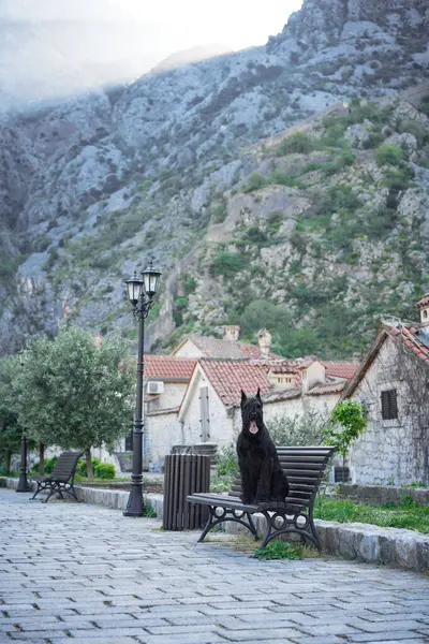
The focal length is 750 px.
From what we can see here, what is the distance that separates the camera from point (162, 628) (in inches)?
157

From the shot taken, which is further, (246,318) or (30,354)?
(246,318)

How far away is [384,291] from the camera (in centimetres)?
7181

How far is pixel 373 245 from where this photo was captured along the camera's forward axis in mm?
77938

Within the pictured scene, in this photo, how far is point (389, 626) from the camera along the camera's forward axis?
405 cm

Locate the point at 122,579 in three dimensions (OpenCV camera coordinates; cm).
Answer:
(-70, 197, 576)

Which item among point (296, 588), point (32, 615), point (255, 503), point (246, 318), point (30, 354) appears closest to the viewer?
point (32, 615)

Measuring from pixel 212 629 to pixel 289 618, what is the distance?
52 centimetres

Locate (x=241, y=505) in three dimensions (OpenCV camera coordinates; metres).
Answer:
(0.26, 1.73, 7.08)

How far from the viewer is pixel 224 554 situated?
727cm

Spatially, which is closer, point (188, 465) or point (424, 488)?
point (188, 465)

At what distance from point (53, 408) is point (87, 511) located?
23.1 ft

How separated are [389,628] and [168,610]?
4.32 ft

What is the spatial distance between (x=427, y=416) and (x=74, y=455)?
7715 millimetres

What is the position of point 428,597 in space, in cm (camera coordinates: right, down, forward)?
(140, 180, 490)

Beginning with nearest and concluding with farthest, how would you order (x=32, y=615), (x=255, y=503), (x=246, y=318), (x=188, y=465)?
(x=32, y=615) < (x=255, y=503) < (x=188, y=465) < (x=246, y=318)

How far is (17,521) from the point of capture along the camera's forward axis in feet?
38.3

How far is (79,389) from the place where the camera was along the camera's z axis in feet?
67.8

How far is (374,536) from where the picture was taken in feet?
21.5

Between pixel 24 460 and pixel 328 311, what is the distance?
172 ft

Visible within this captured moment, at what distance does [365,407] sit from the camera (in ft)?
56.0

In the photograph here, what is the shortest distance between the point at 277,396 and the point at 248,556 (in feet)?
47.4

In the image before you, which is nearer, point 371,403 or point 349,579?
point 349,579
